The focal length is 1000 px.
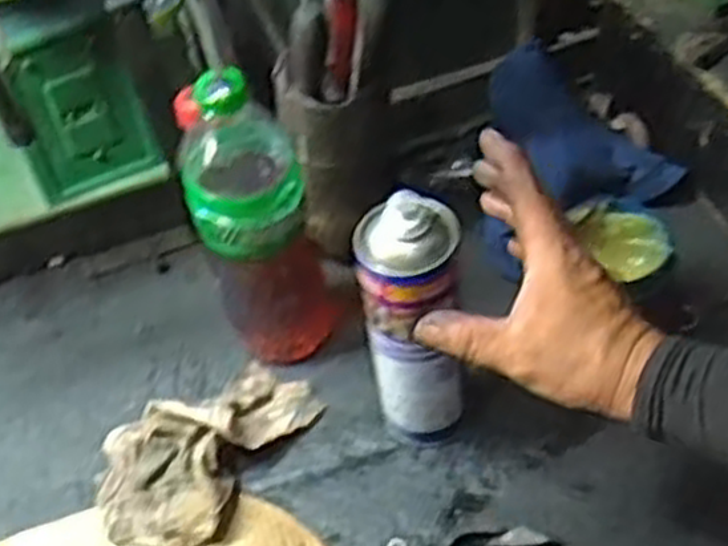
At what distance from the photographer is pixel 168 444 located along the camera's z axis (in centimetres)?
72.4

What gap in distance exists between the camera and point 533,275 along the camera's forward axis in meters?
0.567

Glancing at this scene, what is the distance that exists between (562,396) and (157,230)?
44.1 cm

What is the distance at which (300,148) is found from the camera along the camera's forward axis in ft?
2.502

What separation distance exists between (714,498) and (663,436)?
174 mm

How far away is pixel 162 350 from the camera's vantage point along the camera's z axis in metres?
0.830

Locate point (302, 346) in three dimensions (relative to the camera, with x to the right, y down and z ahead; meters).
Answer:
(-0.050, 0.059, 0.808)

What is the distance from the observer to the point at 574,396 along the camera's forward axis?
563 millimetres

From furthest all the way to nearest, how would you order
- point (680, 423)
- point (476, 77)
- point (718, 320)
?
point (476, 77), point (718, 320), point (680, 423)

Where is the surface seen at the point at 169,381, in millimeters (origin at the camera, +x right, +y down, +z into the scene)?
(-157, 88, 808)

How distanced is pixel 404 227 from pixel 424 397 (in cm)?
15.2

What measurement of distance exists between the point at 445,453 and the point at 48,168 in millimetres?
492

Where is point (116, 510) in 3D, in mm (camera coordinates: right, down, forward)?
(-175, 167, 705)

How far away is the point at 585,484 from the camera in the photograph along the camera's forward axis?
2.346 ft

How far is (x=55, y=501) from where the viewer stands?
74.8 centimetres

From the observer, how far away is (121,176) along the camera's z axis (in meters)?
1.004

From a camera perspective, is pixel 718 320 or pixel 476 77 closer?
pixel 718 320

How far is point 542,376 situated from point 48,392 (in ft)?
1.424

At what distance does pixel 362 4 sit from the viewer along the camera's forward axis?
71.0 centimetres

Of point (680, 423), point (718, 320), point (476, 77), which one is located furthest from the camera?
point (476, 77)

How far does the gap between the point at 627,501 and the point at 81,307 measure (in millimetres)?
475

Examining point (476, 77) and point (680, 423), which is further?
point (476, 77)
